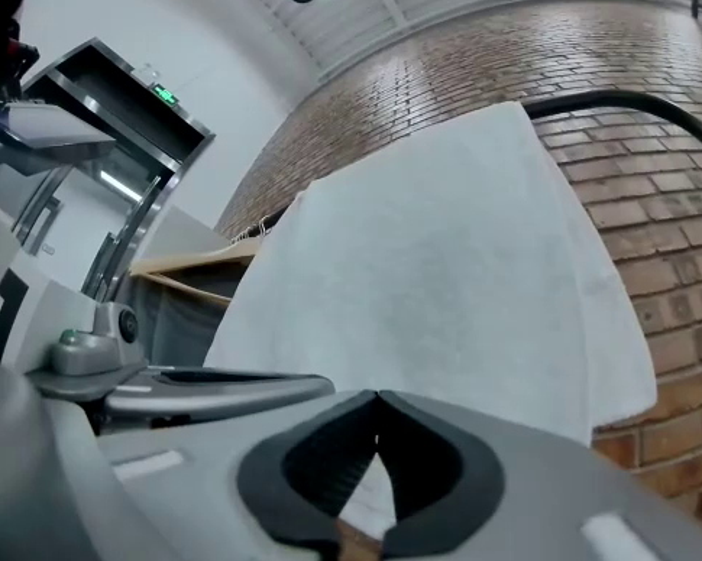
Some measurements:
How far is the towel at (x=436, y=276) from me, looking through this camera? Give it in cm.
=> about 17.1 cm
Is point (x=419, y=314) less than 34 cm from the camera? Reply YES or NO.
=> YES
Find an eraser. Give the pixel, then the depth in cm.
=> not found
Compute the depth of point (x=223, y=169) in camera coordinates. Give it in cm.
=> about 241.9 cm
